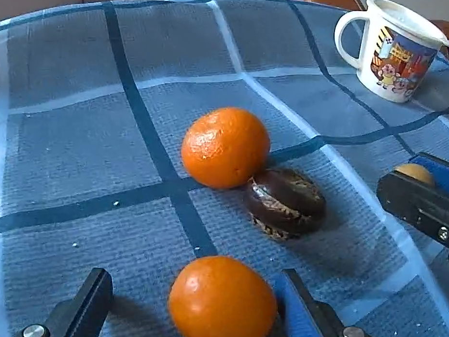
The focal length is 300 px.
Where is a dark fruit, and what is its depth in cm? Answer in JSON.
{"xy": [283, 201], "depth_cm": 12.6}
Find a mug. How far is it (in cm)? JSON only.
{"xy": [401, 42], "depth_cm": 20.4}
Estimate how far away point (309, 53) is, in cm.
27.8
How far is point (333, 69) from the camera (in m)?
0.283
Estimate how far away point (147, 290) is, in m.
0.125
